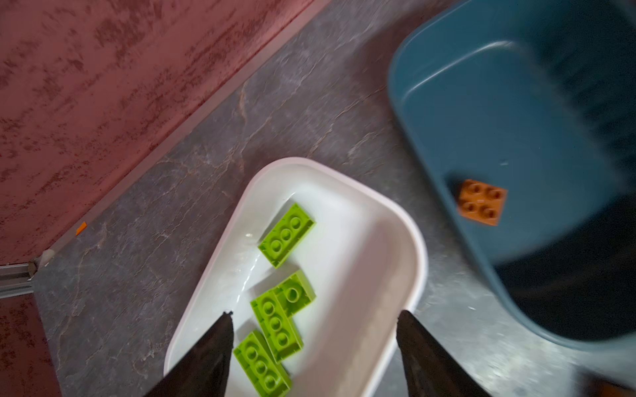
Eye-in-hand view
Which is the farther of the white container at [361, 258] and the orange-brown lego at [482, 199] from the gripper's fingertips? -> the orange-brown lego
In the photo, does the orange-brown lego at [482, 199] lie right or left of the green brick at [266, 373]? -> right
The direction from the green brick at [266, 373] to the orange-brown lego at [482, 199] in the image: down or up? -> up
